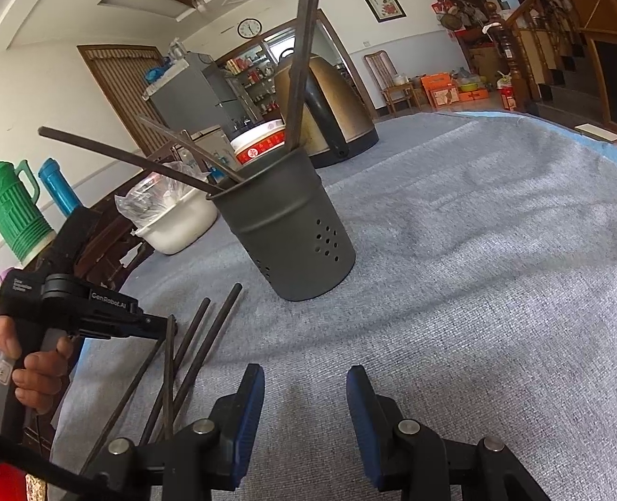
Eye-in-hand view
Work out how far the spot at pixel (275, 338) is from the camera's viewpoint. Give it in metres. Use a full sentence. In camera coordinates, the spot at pixel (275, 338) has a depth of 0.194 m.
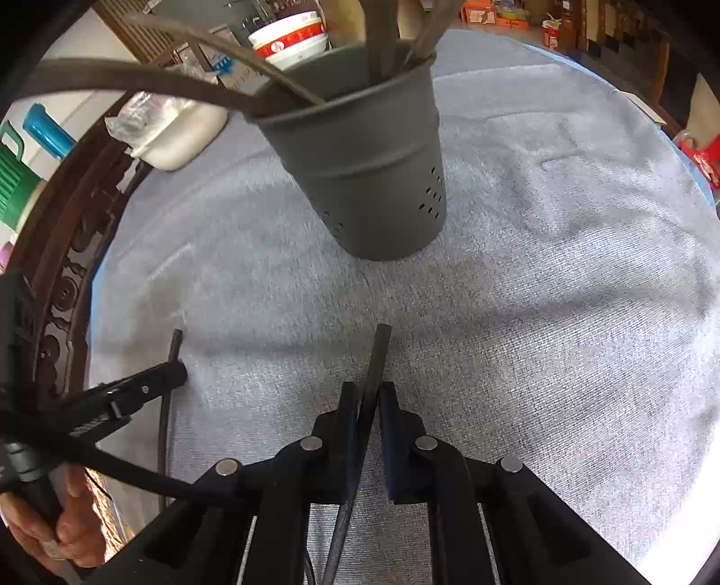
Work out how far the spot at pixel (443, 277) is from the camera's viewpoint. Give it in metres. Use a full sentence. In camera coordinates, the spot at pixel (443, 277) has a depth of 0.142 m.
